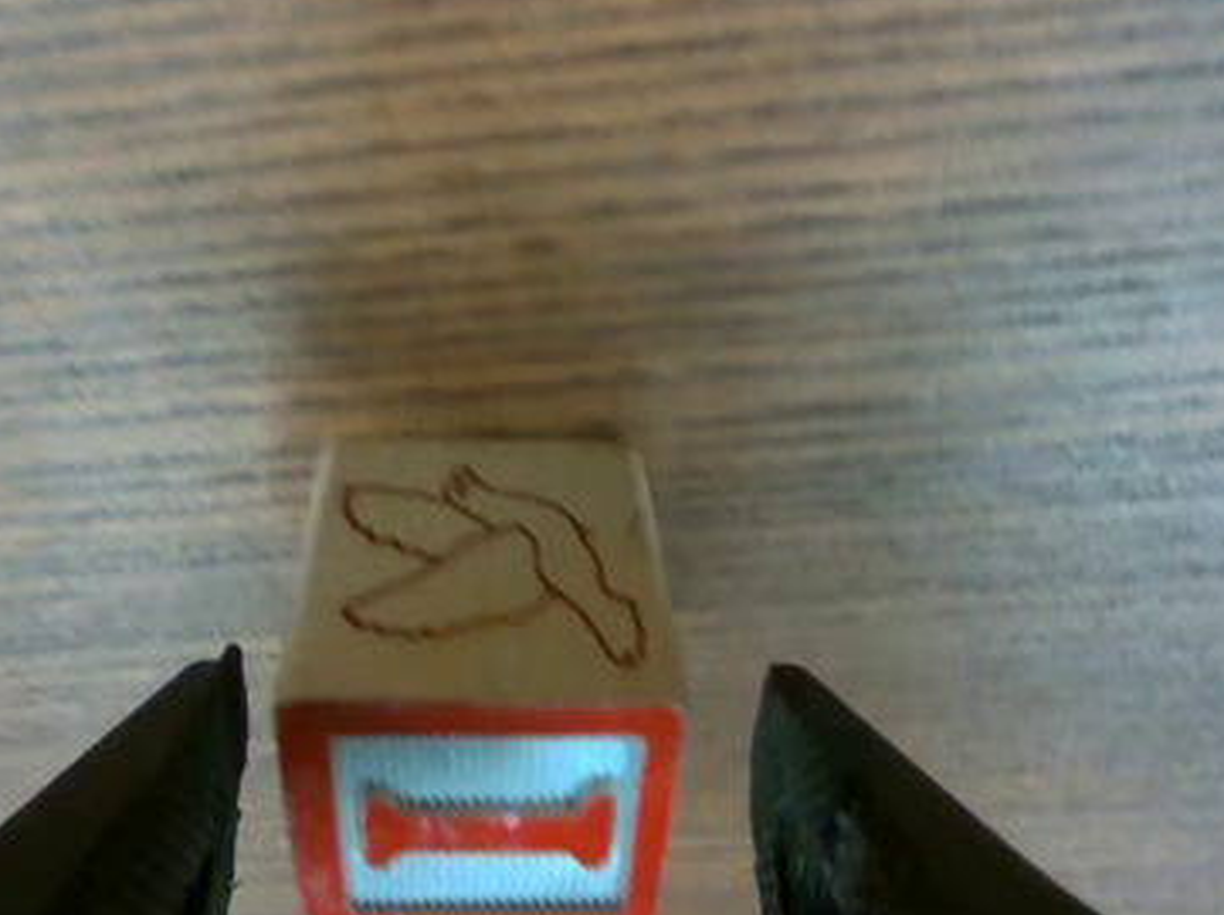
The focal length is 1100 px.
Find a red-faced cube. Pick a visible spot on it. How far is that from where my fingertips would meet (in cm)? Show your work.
Where the fingertips would meet: at (496, 715), depth ≈ 9.5 cm
Red-faced cube: at (483, 672), depth ≈ 7.8 cm
Forward = object depth - fingertip depth = 7.8 - 9.5 = -1.7 cm
Right of the fingertips ≈ -0.1 cm
Down from the fingertips ≈ -0.9 cm
Straight-line distance = √(forward² + right² + down²) = √((-1.7)² + (-0.1)² + (-0.9)²) = 1.9 cm
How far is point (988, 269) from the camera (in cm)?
9.3
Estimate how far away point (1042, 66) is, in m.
0.084
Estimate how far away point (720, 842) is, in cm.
13.3
